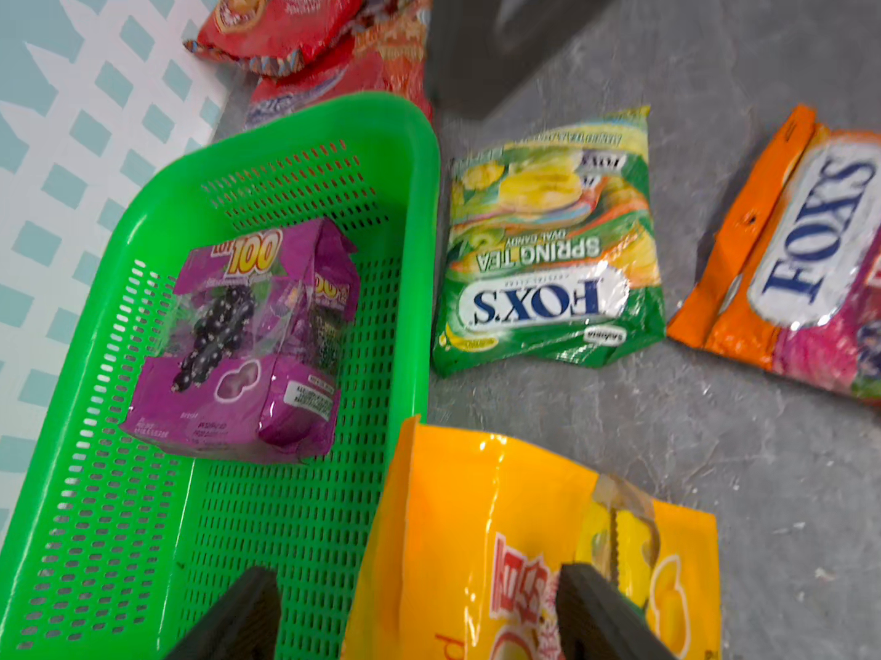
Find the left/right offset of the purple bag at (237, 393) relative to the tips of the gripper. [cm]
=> Maybe 10.6 cm to the left.
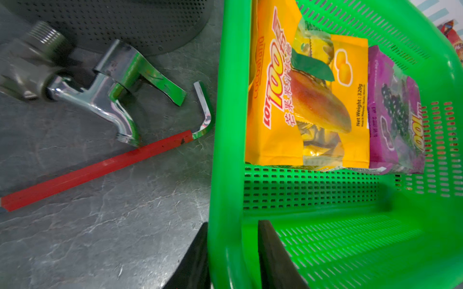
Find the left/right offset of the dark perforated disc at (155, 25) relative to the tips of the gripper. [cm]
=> Maybe 7.7 cm to the left.
